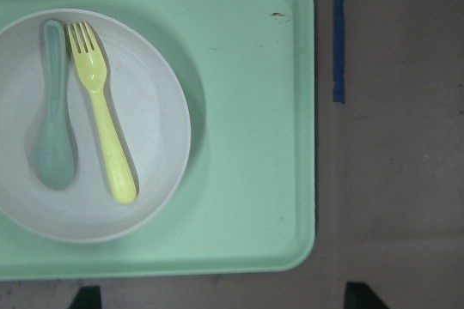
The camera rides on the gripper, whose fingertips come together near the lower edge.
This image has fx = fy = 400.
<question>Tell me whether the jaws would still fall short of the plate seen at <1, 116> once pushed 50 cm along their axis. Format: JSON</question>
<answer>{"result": false}</answer>
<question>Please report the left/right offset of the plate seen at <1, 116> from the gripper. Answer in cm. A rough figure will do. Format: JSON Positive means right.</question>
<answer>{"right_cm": -18}</answer>
